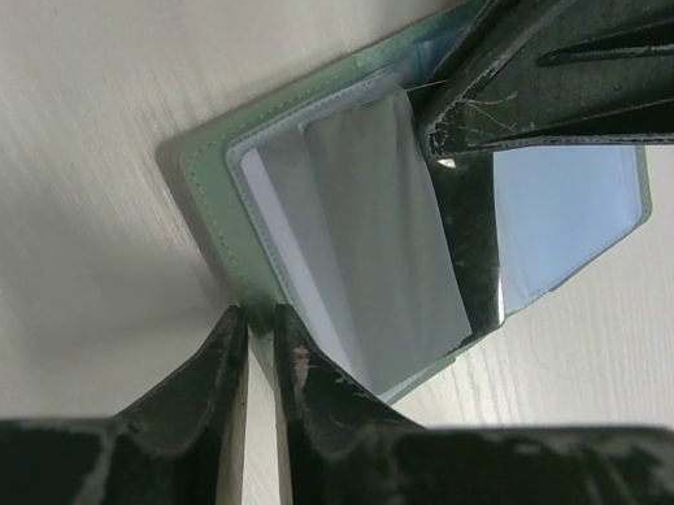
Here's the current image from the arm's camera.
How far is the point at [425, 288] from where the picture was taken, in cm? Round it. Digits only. 17
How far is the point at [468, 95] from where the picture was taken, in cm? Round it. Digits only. 14
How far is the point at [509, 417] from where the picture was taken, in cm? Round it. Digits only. 22
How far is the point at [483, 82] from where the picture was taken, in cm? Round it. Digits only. 14
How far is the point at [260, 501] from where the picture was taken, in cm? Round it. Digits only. 17
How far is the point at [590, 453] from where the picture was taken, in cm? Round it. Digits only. 3
